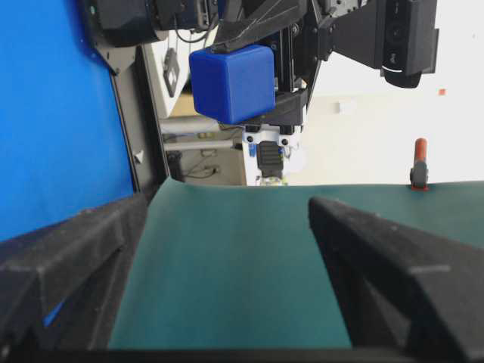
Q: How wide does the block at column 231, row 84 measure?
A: Approx. 5.3 centimetres.
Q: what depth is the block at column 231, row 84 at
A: Approx. 28.9 centimetres.
